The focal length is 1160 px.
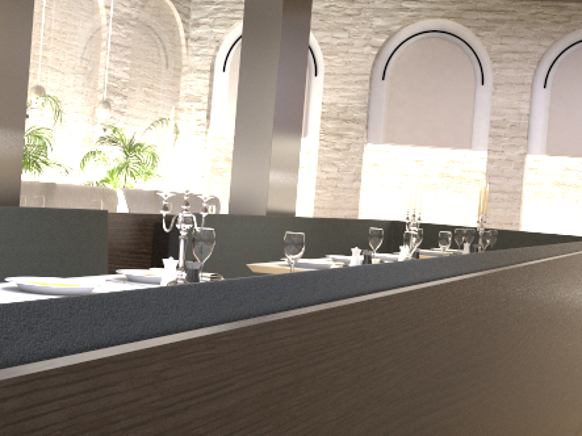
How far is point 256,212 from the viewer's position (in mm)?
9012

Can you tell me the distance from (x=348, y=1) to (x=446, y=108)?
1.93m

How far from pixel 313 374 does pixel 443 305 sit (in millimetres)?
842

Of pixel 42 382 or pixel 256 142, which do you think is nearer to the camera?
pixel 42 382

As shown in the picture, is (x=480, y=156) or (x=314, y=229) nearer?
(x=314, y=229)

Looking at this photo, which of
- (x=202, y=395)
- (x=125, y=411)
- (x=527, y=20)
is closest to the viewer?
(x=125, y=411)

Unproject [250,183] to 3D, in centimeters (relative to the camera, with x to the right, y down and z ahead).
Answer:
(-31, -27, 903)

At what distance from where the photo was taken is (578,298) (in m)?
5.44

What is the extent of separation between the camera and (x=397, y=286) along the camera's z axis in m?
2.44

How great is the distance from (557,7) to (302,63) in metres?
6.08

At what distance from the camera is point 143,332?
1.31 meters

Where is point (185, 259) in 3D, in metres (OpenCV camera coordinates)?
(-0.58, 0.23, 6.48)

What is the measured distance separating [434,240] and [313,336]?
9.38m

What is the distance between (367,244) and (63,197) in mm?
3191

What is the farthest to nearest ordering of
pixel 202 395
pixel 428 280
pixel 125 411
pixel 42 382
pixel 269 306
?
pixel 428 280 → pixel 269 306 → pixel 202 395 → pixel 125 411 → pixel 42 382

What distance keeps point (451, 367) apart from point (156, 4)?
12989 millimetres

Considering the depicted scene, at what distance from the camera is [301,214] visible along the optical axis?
56.1ft

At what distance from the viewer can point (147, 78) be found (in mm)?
14843

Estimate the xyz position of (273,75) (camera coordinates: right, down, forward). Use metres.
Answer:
(-0.13, -1.09, 8.97)

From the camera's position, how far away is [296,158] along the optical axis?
9549 mm

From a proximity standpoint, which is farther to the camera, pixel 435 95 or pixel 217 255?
pixel 435 95

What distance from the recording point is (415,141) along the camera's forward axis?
15.1 m

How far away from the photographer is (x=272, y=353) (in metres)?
1.36
